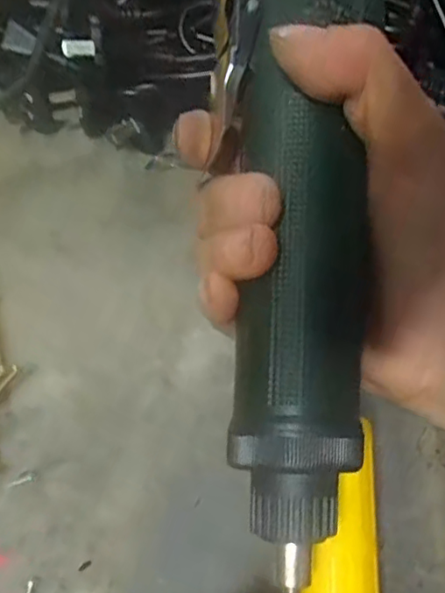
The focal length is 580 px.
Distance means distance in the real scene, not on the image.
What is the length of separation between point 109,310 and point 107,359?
2.8 cm

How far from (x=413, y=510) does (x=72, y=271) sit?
0.21m

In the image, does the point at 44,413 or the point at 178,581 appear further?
the point at 44,413

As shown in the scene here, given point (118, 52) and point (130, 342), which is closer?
point (130, 342)

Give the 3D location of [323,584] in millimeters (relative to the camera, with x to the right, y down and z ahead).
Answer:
(34, 97, 178)

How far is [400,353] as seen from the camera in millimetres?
187

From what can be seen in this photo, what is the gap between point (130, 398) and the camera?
0.913 feet

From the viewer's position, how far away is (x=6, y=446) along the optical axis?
0.880 feet

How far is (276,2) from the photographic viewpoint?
19.3 cm

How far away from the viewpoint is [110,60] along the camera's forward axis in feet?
1.14

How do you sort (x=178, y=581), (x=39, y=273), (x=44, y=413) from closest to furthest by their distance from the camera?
(x=178, y=581), (x=44, y=413), (x=39, y=273)

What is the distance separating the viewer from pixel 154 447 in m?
0.26

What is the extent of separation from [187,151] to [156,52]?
192 mm

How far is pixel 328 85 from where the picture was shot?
0.17 metres

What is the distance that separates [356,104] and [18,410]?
20.2 centimetres

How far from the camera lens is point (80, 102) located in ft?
1.21

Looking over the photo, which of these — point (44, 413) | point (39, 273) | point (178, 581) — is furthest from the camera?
point (39, 273)

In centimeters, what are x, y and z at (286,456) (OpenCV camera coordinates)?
(1.8, 4.6, 15.7)

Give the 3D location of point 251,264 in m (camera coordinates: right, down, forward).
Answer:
(0.008, -0.007, 0.164)

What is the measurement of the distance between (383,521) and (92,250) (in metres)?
0.21

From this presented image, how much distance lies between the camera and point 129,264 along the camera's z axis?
320mm

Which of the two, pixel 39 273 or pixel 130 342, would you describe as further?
pixel 39 273

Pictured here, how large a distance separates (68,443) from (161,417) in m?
0.04
